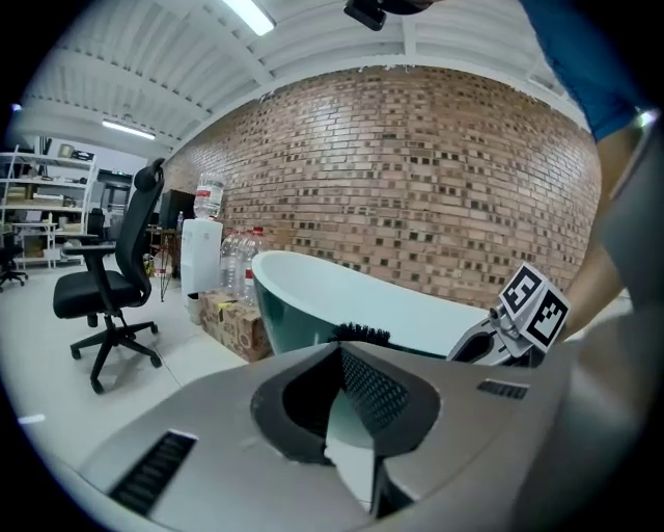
quick check: the bristles at pixel (364,333) or the spot at (367,142) closer to cam?

The bristles at pixel (364,333)

The tub at pixel (311,291) and the bristles at pixel (364,333): distance?

604 mm

Given the tub at pixel (311,291) and the spot at (217,147), return the one closer to the camera.

The tub at pixel (311,291)

What's the range from the camera to the spot at (202,333)?

909 mm

Is the spot at (374,241) at a shallower depth than the spot at (246,153)?

Yes

Say how far the spot at (367,142) is from the spot at (379,297).

1023 mm

How far away does the spot at (379,297) sit from the point where this was shot?

857 mm

What's the z-distance of the spot at (321,273) from the camera?

886 mm

